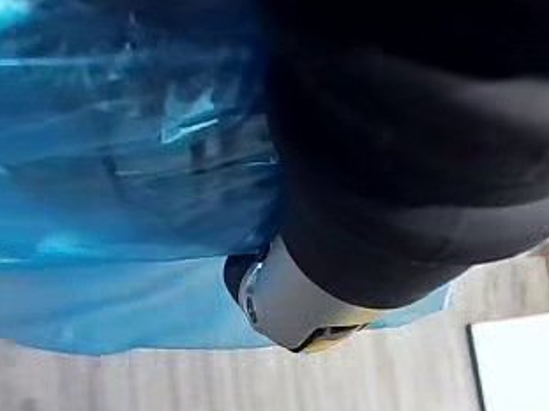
(1) Need depth of the spot at pixel 75,147 from the camera. No need to be exact. Don't use digits.
Solution: one hundred twelve millimetres
(2) Which of the spot at pixel 152,171 and the spot at pixel 350,231 is the camera farther from?
Solution: the spot at pixel 152,171
(3) How far does the spot at pixel 29,235 lie from the point of view of this shot? No need to be exact. Don't use digits.
Solution: one hundred twenty-five millimetres
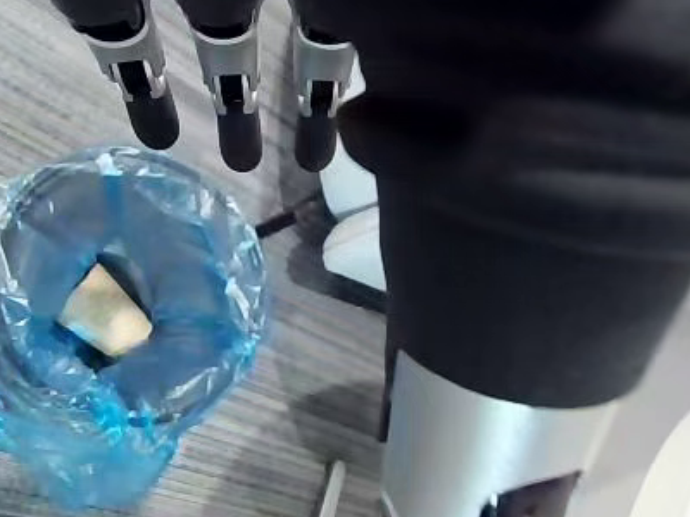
(4) Need depth of the tan scrap at 104,307 from the camera. No need to be exact. Don't use digits.
Solution: five hundred ten millimetres
(5) Which of the spot at pixel 207,16 and the spot at pixel 145,440 is the camera farther from?
Solution: the spot at pixel 145,440
(6) How far does the spot at pixel 344,362 lie from the point of view of this shot? No need to be exact. Don't use digits.
Solution: eight hundred forty-six millimetres
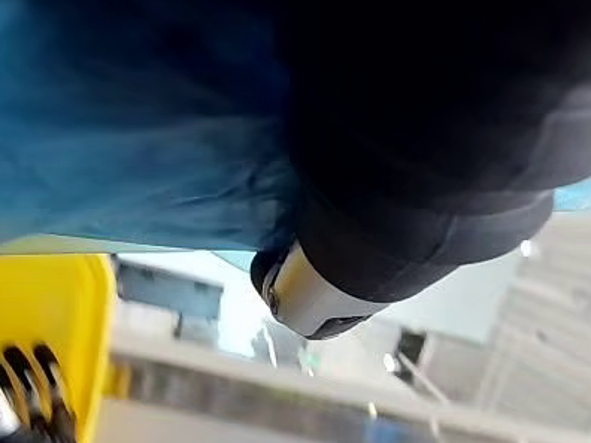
(7) Need depth of the spot at pixel 99,118 from the camera. No need to be exact. Don't use digits.
Solution: eighty-eight millimetres
(8) How far does the spot at pixel 81,123 lie from the point of view of this shot? No need to be exact. Don't use digits.
Solution: eighty-nine millimetres
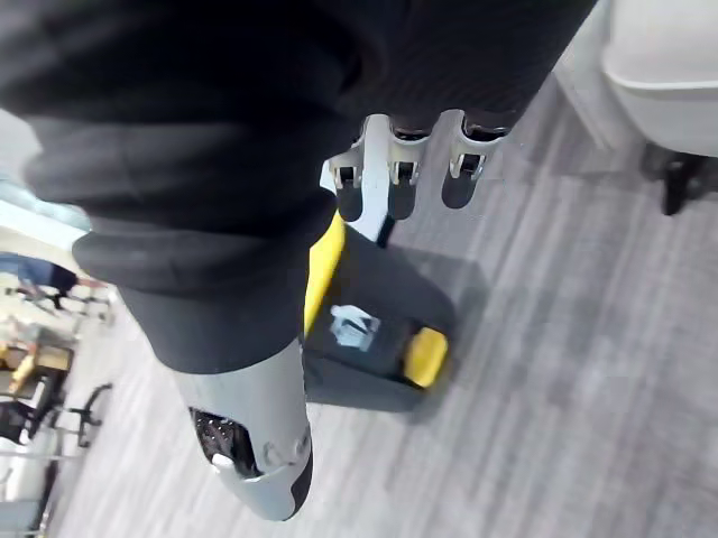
(9) Need depth of the trash can at 369,325 from the camera. No need to be exact. Don't use digits.
Solution: six hundred forty-one millimetres
(10) How far does the spot at pixel 631,379 lie from the point of view of this shot? No need to be exact. Don't use digits.
Solution: five hundred twelve millimetres
